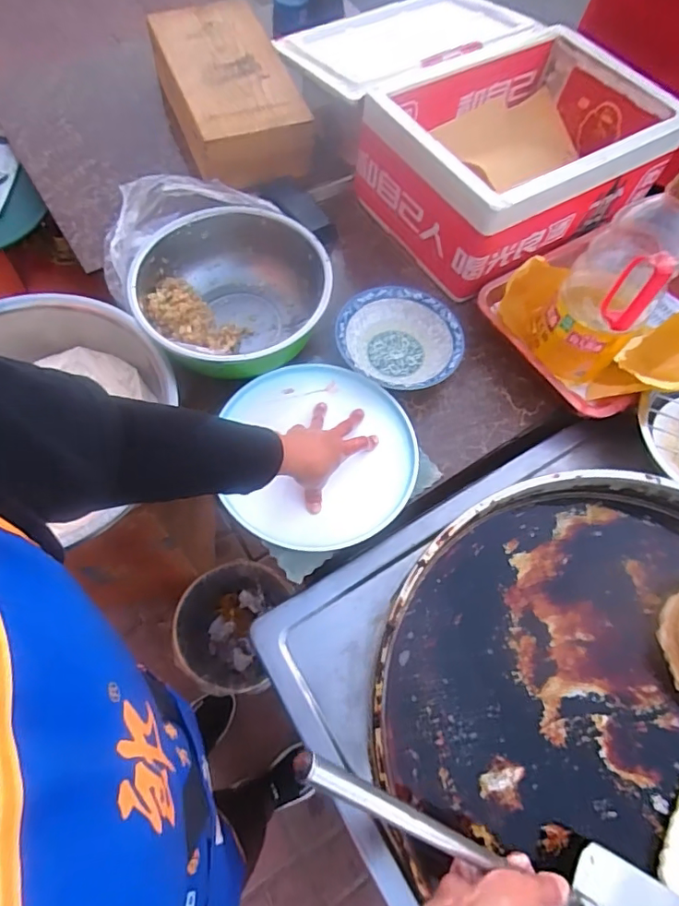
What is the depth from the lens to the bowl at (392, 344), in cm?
73.7
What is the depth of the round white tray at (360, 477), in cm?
67.6
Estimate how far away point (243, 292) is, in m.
0.68
